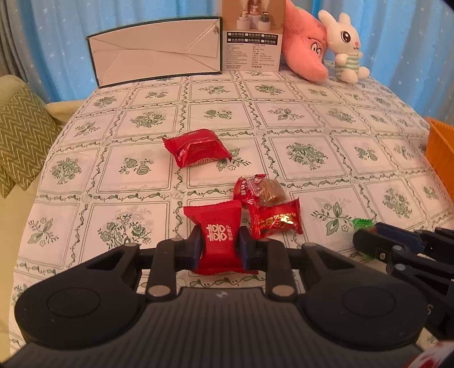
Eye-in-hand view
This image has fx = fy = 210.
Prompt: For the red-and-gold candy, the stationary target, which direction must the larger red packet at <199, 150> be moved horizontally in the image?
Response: Right.

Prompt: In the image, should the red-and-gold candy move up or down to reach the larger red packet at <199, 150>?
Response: Up.

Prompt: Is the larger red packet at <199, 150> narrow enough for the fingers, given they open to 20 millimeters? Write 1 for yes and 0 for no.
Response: 0

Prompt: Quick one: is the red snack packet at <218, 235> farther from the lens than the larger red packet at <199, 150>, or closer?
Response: Closer.

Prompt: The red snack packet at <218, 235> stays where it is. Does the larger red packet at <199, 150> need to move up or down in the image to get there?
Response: Down.

